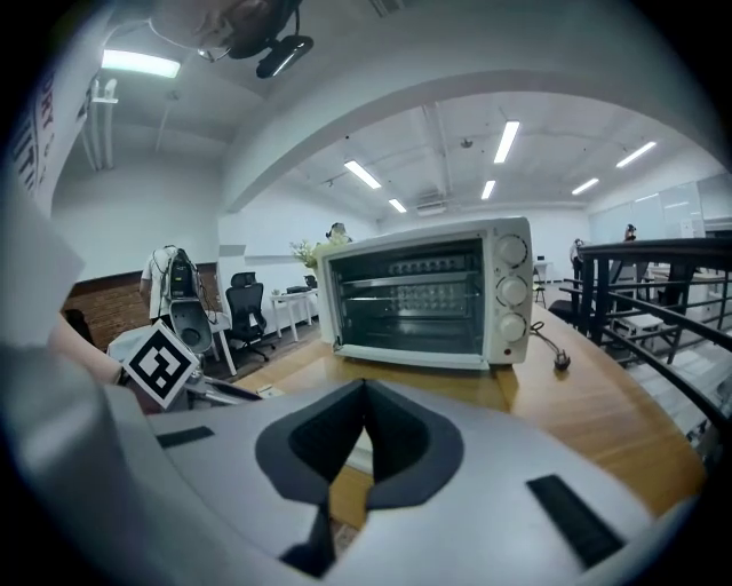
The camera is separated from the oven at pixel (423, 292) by 0.51m.
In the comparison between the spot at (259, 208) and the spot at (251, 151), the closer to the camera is the spot at (251, 151).
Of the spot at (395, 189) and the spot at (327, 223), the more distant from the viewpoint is the spot at (395, 189).
